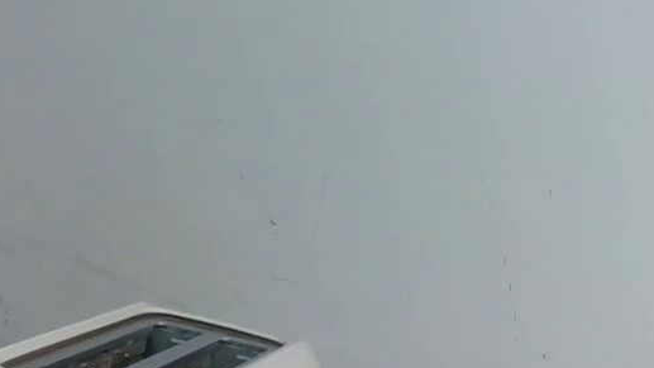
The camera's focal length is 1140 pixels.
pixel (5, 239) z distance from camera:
1042 mm
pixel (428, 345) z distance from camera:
875 mm
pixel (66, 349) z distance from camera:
603 mm
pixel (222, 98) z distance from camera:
930 mm
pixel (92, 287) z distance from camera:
1005 mm
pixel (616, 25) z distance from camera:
790 mm
